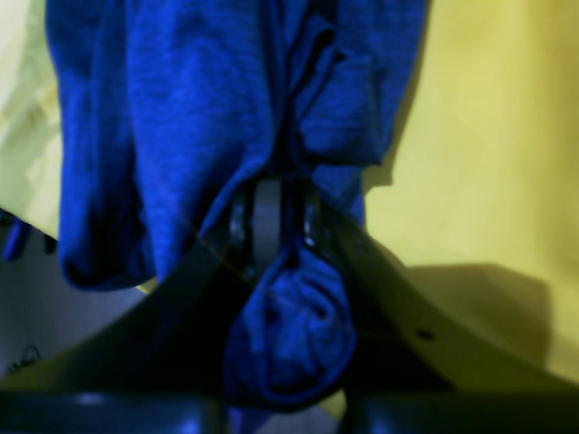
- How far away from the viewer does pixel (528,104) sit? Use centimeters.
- 11.0 cm.
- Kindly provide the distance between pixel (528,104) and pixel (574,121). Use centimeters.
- 1.5 cm.
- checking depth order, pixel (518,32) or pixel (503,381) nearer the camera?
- Pixel (503,381).
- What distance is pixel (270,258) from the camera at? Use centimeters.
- 9.3 cm.
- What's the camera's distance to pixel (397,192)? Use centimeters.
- 13.2 cm.
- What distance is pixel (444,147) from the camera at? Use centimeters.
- 12.4 cm.
